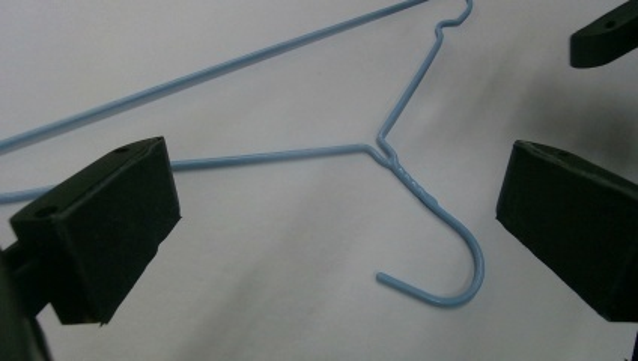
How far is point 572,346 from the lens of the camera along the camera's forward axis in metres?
0.161

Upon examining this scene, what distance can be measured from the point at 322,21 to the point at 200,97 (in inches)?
4.77

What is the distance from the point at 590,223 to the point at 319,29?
23.4 centimetres

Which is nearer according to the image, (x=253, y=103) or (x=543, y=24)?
(x=253, y=103)

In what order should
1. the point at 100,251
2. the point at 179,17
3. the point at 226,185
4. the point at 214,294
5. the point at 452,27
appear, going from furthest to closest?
1. the point at 452,27
2. the point at 179,17
3. the point at 226,185
4. the point at 214,294
5. the point at 100,251

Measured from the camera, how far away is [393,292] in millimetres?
162

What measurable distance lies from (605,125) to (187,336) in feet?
1.039

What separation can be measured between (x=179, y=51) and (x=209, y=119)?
2.49 inches

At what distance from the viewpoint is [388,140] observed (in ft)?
0.689

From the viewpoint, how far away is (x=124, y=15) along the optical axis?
230mm

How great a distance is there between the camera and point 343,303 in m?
0.155

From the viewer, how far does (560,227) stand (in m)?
0.074

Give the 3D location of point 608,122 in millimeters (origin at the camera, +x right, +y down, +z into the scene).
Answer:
(224, -45, 251)

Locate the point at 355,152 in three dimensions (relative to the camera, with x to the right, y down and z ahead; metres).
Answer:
(0.022, -0.017, 0.201)

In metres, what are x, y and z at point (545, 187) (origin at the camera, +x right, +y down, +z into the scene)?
(0.053, 0.002, 0.076)

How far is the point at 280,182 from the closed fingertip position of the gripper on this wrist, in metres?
0.080

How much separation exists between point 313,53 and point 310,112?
0.057 metres

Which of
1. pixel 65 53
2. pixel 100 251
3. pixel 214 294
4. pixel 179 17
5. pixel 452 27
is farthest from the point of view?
pixel 452 27

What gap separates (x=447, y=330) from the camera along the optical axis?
0.513 feet

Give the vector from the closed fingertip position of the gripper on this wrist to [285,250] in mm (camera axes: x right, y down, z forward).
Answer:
(-22, 40, 56)

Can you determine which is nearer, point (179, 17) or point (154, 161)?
point (154, 161)

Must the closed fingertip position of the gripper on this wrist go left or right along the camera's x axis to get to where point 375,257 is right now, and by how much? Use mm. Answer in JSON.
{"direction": "right", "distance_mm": 24}

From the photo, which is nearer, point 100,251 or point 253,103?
point 100,251

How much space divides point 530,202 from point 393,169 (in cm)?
11.8

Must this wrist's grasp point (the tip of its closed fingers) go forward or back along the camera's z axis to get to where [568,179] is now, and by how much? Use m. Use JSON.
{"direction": "back", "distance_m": 0.037}

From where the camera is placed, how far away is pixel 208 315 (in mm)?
144

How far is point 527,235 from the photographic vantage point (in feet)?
0.272
